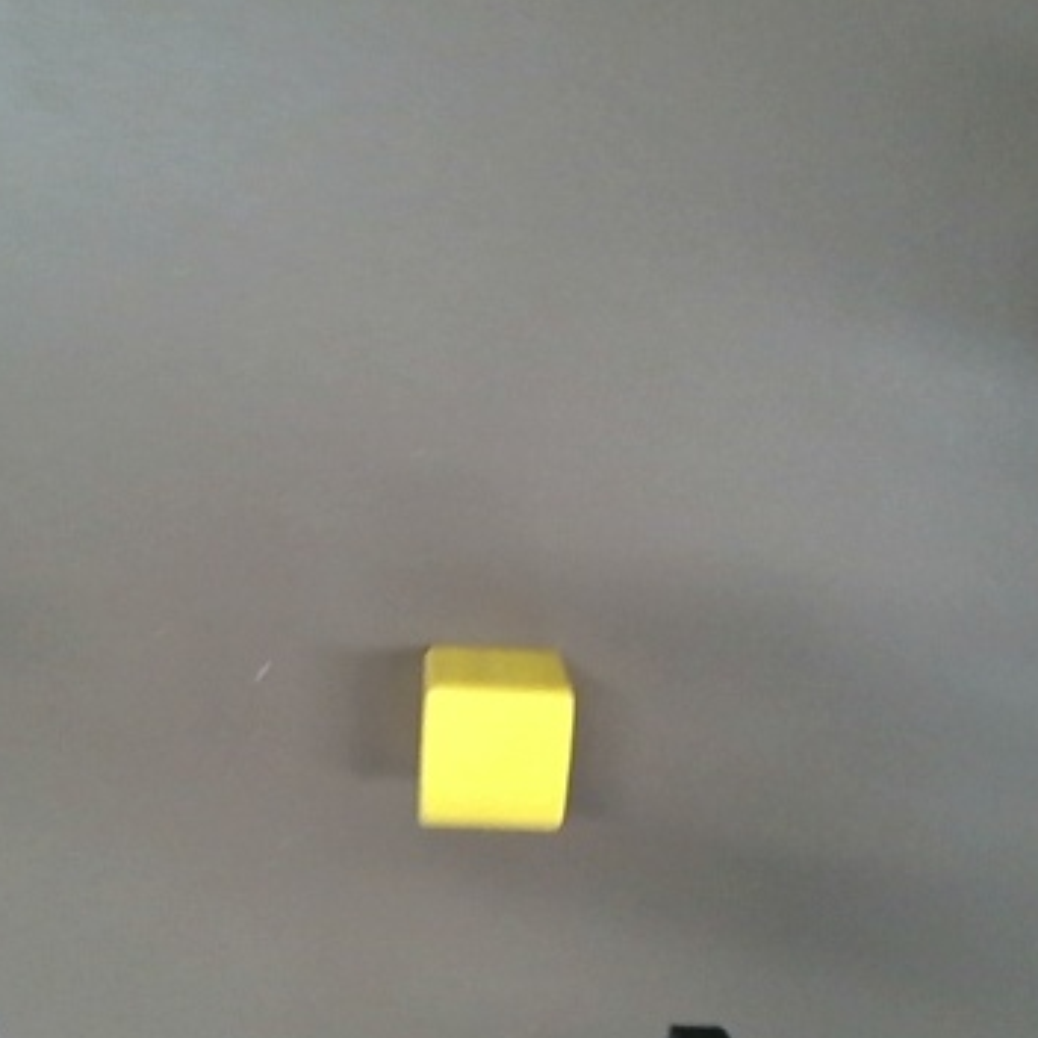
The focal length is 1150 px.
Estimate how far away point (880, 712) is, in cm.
42.9
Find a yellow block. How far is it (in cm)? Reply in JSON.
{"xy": [499, 706], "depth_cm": 37.8}
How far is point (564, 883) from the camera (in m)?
0.450
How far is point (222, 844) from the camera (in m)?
0.448
